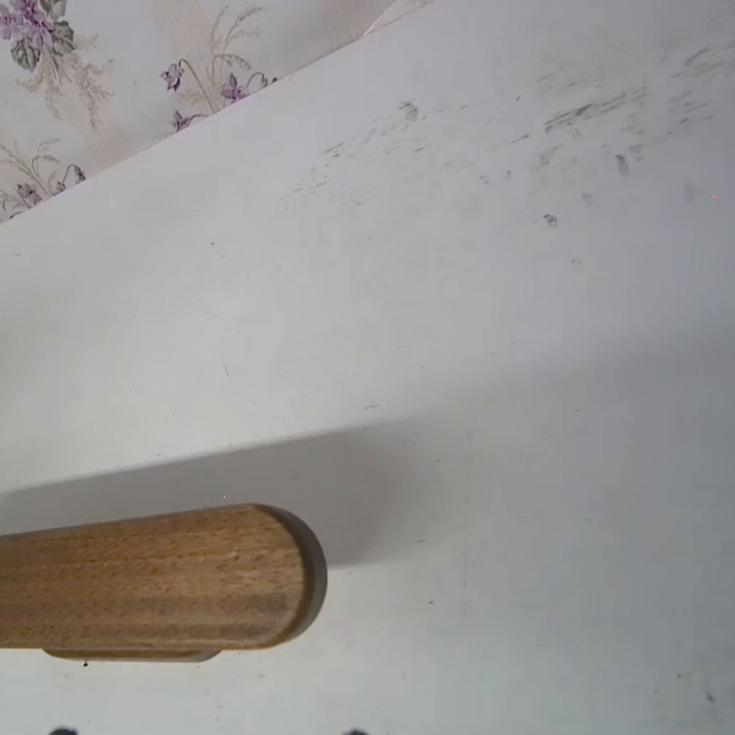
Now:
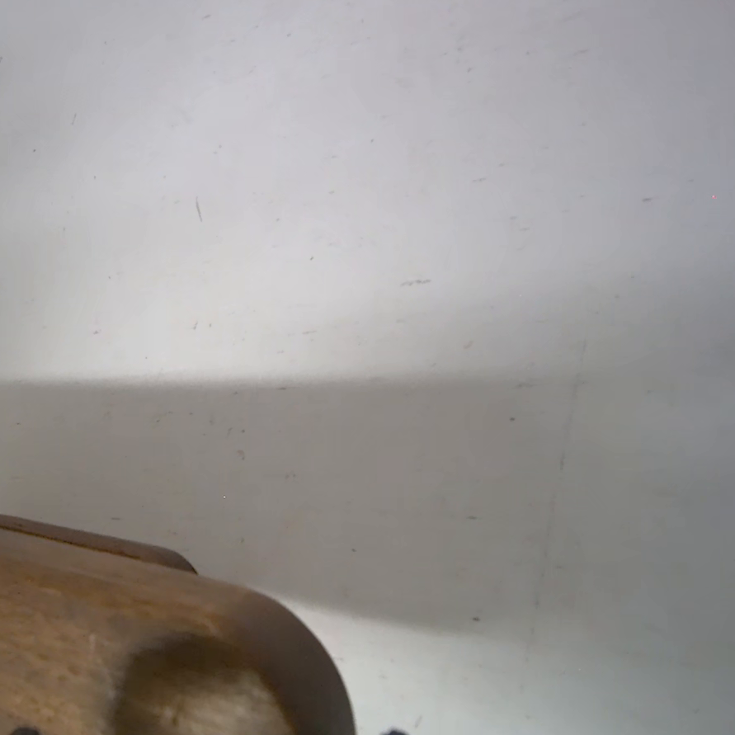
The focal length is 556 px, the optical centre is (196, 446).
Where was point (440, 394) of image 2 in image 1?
[391, 471]
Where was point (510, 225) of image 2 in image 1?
[419, 372]
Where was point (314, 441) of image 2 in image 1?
[316, 508]
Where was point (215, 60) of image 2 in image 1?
[229, 282]
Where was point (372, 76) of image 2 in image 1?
[329, 291]
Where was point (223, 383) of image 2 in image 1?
[252, 479]
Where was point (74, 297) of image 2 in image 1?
[139, 433]
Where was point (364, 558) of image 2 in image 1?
[356, 577]
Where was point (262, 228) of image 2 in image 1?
[269, 381]
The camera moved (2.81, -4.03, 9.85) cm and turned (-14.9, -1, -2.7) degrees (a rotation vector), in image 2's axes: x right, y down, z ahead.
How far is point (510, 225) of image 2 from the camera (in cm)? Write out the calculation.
Match in image 1: (419, 372)
Lens distortion: small, but non-square pixels can throw off triangulation
Estimated depth: about 17.1 cm
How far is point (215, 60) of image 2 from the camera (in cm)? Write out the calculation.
Match in image 1: (229, 282)
Lens distortion: small, but non-square pixels can throw off triangulation
Estimated depth: about 24.6 cm
